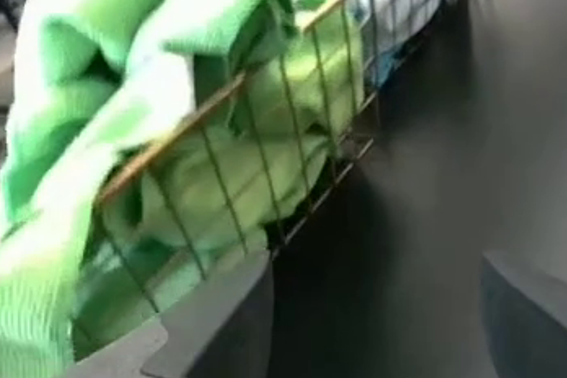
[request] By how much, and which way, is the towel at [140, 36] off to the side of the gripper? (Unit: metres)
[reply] Left 0.084m.
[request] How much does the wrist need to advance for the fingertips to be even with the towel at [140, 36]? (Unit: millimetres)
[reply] About 115mm.
